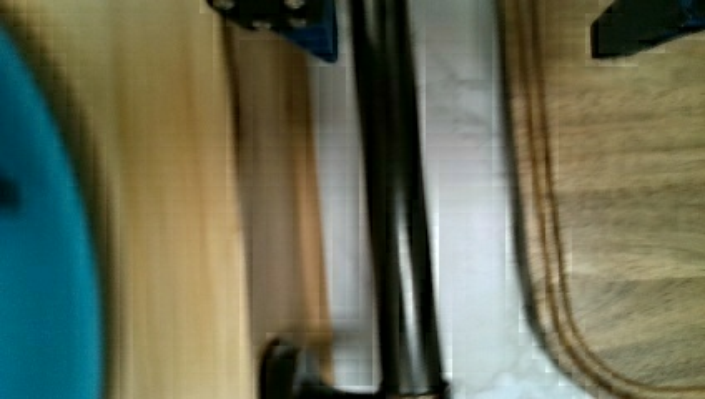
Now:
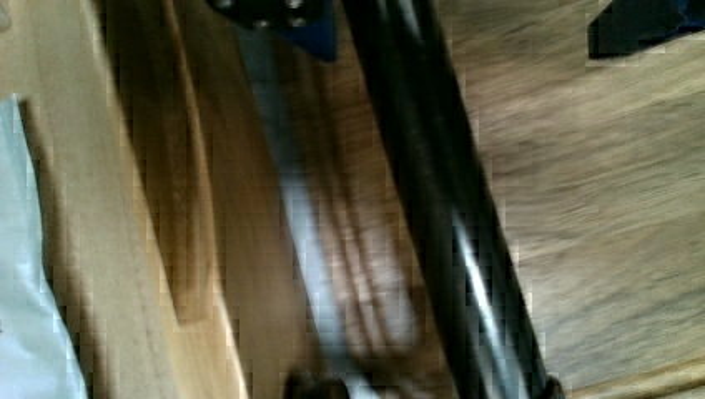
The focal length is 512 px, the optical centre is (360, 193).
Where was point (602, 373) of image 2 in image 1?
out of view
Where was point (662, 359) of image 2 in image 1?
out of view
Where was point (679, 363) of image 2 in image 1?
out of view
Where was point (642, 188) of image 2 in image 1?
out of view
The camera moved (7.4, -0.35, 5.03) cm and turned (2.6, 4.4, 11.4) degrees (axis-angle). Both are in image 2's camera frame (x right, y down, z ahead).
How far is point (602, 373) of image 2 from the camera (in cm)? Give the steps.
In image 1: out of view, so can't triangulate
Depth ~ 18.4 cm
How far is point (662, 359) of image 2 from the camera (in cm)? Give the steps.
In image 1: out of view, so can't triangulate
Depth ~ 18.4 cm
